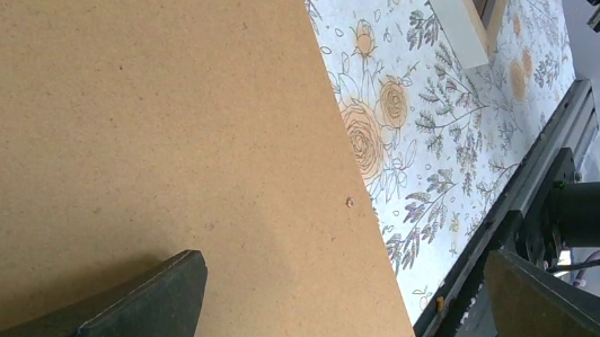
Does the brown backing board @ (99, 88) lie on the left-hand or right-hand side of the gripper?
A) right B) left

B

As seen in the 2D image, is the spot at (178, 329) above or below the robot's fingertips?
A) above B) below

B

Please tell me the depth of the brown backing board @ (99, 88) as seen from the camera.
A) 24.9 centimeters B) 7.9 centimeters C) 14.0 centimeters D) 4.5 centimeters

C

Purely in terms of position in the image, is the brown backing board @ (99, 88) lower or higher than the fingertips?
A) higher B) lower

A

